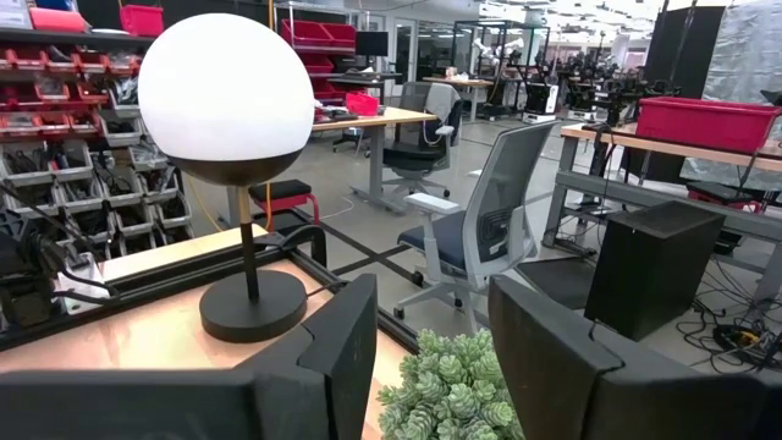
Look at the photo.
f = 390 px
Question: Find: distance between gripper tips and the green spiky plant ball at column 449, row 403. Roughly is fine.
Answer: 0.22 m

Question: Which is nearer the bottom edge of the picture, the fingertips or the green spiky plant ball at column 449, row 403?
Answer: the green spiky plant ball at column 449, row 403

